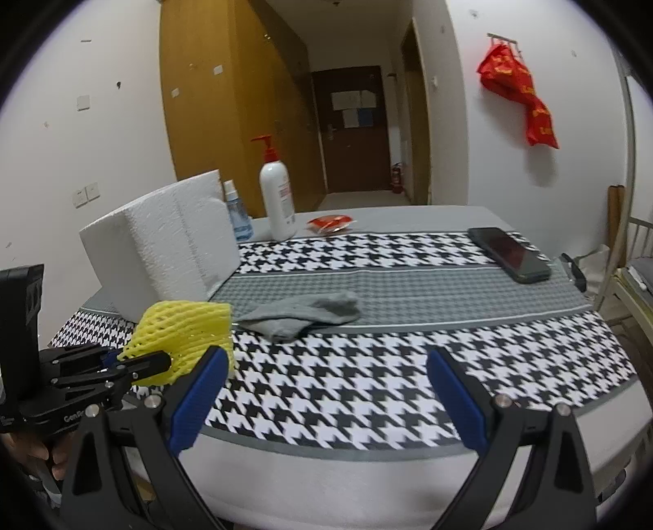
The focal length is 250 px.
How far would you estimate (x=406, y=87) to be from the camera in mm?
1939

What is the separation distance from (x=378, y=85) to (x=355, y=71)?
398 mm

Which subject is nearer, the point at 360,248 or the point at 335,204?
the point at 360,248

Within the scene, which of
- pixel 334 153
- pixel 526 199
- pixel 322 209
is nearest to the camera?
pixel 526 199

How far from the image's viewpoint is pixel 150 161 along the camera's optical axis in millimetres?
1109

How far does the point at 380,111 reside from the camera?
114.02 inches

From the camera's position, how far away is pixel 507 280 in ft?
0.831

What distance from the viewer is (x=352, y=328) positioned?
0.230 m

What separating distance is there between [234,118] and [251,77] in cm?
40.6

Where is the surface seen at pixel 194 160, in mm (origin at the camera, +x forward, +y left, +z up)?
(1293, 834, 740)

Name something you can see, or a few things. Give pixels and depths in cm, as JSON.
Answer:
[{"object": "pump bottle", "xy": [278, 200], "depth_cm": 39.5}]

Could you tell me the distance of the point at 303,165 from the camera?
2474mm

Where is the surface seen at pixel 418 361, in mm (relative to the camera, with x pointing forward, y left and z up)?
(185, -74, -68)

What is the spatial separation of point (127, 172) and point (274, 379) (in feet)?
4.764

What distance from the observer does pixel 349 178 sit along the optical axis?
350.1 cm

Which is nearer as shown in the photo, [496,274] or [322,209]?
[496,274]

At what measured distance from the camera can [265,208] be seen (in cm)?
154.3

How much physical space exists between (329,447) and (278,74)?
2.430 metres
